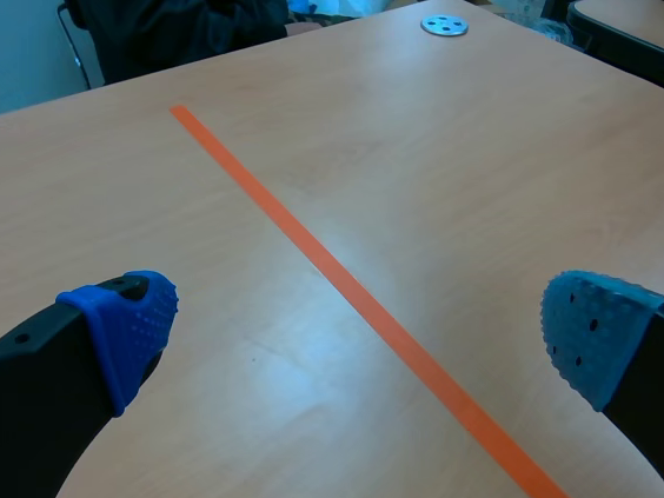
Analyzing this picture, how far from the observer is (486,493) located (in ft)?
0.923

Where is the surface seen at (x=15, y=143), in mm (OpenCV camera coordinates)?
(-336, -113, 487)

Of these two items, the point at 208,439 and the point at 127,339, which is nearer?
the point at 127,339

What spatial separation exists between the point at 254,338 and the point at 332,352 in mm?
59

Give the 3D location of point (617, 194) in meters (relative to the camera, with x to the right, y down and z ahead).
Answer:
(0.291, -0.055, 0.476)

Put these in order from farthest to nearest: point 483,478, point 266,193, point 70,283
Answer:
point 266,193 → point 70,283 → point 483,478

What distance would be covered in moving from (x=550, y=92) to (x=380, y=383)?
0.471 metres

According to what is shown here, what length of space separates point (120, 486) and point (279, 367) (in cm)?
12.4

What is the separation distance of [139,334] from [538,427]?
0.988 feet

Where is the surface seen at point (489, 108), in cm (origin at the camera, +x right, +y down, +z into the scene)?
(18.9, -16.8, 56.6)

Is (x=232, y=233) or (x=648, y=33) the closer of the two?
(x=232, y=233)

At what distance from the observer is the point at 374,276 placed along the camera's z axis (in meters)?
0.390

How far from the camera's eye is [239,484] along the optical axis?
27.8 cm

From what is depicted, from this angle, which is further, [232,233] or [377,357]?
[232,233]

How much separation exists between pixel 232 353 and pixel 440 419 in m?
0.155

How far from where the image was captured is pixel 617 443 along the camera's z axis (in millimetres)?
307

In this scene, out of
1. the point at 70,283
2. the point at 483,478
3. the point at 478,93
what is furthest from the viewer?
the point at 478,93

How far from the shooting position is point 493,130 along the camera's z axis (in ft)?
1.762

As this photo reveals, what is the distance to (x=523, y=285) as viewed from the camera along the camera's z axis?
1.287 feet

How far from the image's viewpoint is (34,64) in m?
0.921

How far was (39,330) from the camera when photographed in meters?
0.075

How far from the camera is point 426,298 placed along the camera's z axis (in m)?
0.378

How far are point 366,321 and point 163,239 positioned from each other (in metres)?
0.193
